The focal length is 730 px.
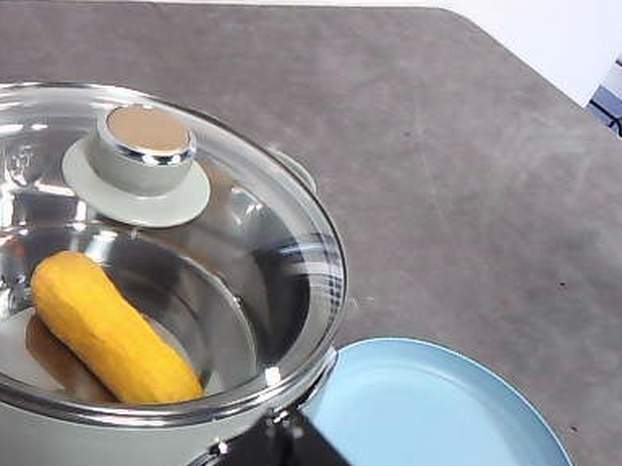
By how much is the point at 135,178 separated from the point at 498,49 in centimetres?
93.4

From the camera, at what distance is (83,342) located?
0.37 meters

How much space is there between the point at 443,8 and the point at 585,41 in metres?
0.48

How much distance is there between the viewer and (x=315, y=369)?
1.174 ft

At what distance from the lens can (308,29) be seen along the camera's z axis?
0.98m

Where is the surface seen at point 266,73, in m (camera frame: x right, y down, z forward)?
(-0.051, -0.181, 0.850)

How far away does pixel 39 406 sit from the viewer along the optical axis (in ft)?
0.92

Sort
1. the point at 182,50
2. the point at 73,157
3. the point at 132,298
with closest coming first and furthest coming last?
1. the point at 73,157
2. the point at 132,298
3. the point at 182,50

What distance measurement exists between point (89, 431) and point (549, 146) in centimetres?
79.2

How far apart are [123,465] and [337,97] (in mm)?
628

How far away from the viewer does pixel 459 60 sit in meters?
1.07

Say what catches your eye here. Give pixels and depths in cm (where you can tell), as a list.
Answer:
- lid (101,241)
- corn (117,329): 37.0 cm

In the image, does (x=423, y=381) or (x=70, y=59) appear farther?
(x=70, y=59)

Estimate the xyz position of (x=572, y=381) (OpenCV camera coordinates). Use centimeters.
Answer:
(21.8, 12.4, 61.6)

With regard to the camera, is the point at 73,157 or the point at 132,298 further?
the point at 132,298

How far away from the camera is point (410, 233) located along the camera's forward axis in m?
0.70

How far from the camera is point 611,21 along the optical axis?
155.8cm

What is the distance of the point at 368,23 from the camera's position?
1065 mm
